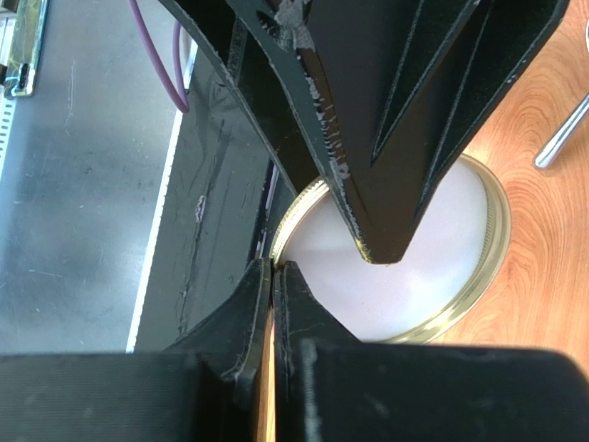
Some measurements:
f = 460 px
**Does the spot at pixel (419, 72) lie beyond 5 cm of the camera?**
yes

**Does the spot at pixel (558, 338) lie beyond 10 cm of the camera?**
yes

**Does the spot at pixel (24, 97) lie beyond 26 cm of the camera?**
yes

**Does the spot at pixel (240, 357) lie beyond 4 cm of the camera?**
yes

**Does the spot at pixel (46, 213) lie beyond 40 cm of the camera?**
yes

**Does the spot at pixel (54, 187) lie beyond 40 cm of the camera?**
yes

